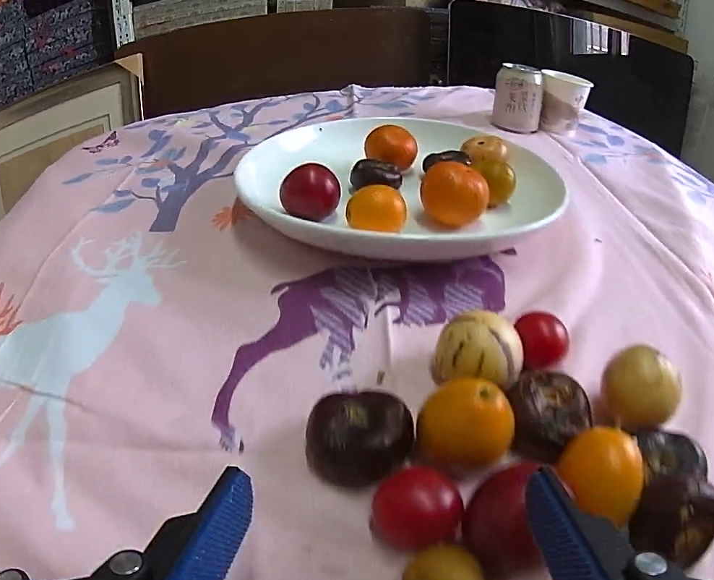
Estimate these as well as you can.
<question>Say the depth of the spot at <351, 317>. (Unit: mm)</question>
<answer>237 mm</answer>
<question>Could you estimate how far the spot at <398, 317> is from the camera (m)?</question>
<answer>0.236 m</answer>
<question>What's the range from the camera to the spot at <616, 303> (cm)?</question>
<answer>25.1 cm</answer>
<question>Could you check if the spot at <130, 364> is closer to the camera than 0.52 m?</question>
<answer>Yes</answer>
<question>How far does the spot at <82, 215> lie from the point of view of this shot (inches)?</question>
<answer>14.2 in</answer>
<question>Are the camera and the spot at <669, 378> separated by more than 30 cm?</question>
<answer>No</answer>
